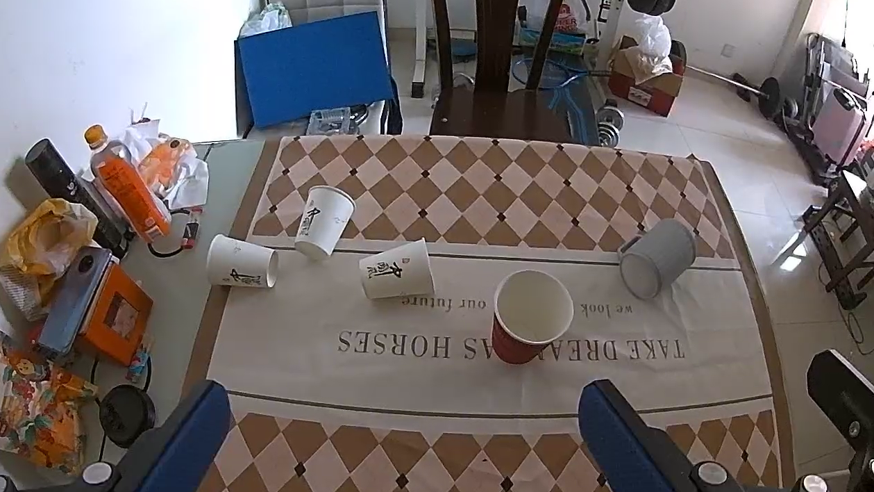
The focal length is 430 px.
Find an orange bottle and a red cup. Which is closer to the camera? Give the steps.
Orange bottle: pixel (125, 183), depth ≈ 53.4 cm
Red cup: pixel (530, 320), depth ≈ 48.1 cm
Comparison: 48.1 < 53.4
Answer: red cup
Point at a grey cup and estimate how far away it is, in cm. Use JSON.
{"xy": [656, 258], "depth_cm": 50.4}
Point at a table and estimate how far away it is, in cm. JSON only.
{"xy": [467, 482], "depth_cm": 43.9}
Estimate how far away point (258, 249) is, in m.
0.565
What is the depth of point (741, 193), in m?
1.620
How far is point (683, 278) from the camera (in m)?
0.571
